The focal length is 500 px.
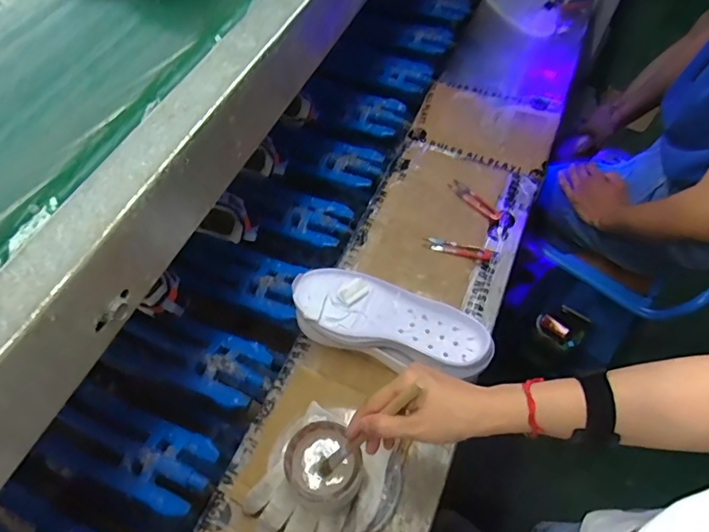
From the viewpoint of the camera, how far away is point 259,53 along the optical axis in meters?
0.40

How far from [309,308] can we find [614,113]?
97.8 cm

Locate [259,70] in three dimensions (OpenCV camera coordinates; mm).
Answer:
(-77, -159, 405)

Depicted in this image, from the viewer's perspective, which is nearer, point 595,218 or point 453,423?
point 453,423

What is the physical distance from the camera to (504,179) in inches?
32.48

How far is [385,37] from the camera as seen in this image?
1.05m

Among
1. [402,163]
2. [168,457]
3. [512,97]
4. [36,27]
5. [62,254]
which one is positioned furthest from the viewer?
[512,97]

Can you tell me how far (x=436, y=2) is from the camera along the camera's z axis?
3.884 ft

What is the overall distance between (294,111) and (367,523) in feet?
2.29

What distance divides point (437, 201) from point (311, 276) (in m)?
0.27

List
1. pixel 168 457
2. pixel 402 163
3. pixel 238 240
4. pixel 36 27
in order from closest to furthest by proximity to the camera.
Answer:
pixel 36 27 < pixel 168 457 < pixel 238 240 < pixel 402 163

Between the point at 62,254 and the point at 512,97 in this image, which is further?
the point at 512,97

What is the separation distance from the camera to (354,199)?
1081 millimetres

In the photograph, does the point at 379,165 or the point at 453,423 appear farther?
the point at 379,165

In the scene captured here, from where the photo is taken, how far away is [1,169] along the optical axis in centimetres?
32.8

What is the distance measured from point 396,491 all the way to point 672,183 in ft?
2.25

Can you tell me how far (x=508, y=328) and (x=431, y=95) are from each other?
1.836 feet

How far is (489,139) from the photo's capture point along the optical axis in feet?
2.90

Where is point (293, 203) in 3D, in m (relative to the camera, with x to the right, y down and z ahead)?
(-0.103, -0.105, 0.845)

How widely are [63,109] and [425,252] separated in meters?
0.51

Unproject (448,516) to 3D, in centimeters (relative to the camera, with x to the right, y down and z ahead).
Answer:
(21.9, 58.2, 116.1)

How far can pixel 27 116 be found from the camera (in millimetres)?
359

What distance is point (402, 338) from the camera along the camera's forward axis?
616mm
